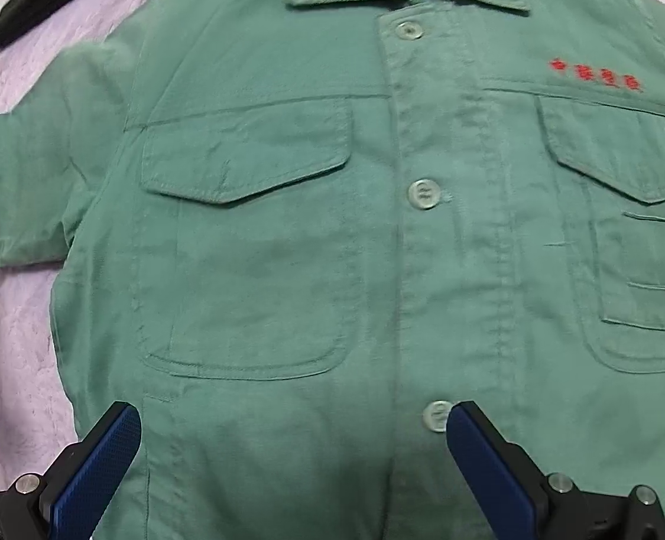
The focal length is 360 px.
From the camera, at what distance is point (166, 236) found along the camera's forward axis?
0.682ft

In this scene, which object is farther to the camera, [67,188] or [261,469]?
[67,188]

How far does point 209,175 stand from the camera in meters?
0.206

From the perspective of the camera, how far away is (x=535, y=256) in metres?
0.170

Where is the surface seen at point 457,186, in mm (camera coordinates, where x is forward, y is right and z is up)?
(184, 67, 45)

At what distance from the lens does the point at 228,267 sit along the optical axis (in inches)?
7.82

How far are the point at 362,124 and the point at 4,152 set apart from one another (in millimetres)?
396

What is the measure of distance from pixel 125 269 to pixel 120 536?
20.1 cm

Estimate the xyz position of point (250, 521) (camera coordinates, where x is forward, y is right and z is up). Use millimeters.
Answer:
(165, -43, -141)

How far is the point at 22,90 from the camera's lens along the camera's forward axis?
10.86 inches

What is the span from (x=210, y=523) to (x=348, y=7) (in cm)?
34.1

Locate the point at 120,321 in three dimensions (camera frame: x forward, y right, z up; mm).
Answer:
(202, -135, -32)

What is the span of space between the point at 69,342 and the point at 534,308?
0.292 metres

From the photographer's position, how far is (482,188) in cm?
18.1

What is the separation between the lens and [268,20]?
0.671ft

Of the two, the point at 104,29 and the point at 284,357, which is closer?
the point at 284,357

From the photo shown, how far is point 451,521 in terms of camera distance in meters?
0.148

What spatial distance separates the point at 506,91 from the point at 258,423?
0.234 meters

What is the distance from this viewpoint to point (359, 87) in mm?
192

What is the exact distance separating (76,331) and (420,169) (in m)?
0.244
